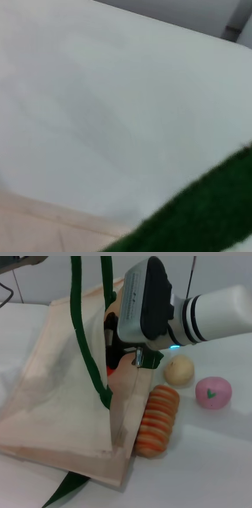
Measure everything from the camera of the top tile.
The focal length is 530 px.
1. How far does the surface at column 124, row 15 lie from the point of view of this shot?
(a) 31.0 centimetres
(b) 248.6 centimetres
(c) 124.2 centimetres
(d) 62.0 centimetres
d
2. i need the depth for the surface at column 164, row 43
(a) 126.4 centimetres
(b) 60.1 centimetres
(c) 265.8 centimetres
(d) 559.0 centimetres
b
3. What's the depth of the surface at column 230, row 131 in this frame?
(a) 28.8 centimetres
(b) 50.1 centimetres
b
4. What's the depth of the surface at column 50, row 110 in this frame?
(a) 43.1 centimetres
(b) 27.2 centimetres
a
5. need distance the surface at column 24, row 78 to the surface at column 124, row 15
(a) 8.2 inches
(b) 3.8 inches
a
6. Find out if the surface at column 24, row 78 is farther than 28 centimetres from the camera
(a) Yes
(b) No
a
